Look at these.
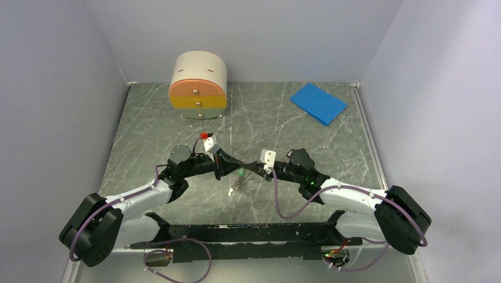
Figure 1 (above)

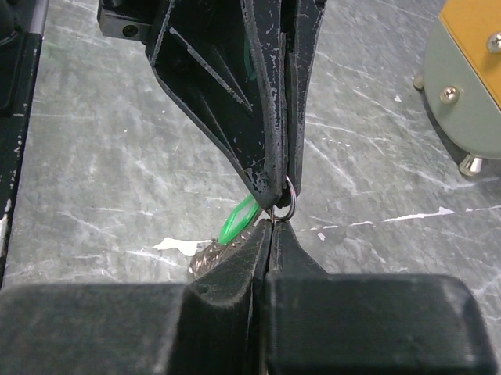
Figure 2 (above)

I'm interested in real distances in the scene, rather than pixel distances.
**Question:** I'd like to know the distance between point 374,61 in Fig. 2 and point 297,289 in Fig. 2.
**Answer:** ~21 in.

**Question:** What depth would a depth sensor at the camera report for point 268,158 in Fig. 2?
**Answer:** ~5 in.

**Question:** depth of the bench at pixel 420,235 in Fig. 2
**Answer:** ~14 in.

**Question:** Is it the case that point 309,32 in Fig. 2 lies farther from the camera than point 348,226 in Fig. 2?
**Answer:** No.

